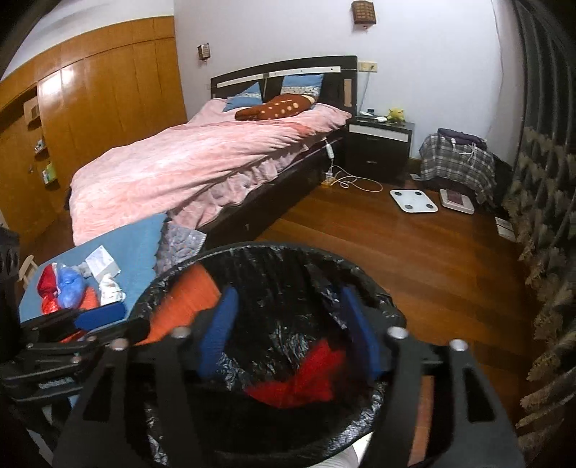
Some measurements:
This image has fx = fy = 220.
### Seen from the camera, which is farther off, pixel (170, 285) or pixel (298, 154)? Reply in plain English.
Pixel (298, 154) lies farther out.

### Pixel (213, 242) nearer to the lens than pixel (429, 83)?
Yes

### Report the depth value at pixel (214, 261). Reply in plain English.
349 mm from the camera.

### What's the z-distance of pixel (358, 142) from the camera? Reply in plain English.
It's about 1512 mm away.

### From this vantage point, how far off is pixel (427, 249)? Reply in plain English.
1007 mm or so.

